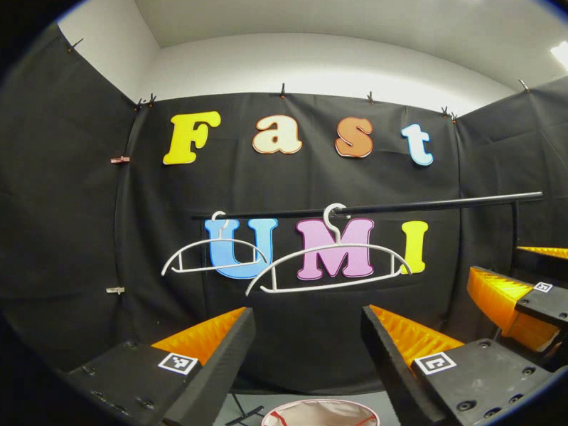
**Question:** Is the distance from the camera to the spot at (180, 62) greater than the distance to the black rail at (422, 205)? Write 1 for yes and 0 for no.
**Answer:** 1

